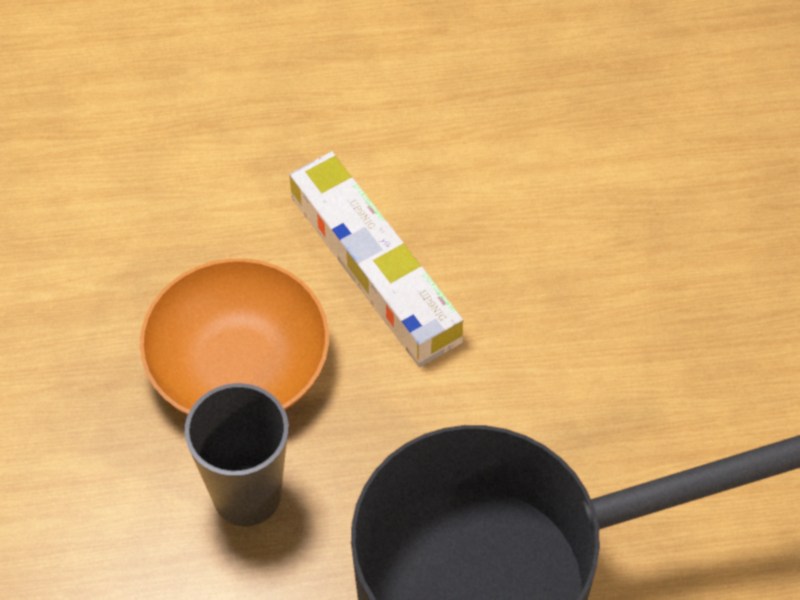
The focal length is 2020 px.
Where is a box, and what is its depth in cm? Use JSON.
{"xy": [376, 259], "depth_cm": 156.3}
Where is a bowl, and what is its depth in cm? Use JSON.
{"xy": [234, 332], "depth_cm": 156.8}
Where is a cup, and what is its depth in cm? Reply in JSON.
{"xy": [239, 444], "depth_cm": 148.4}
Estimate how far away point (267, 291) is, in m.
1.569
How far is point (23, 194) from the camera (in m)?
1.639
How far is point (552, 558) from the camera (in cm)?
147.0
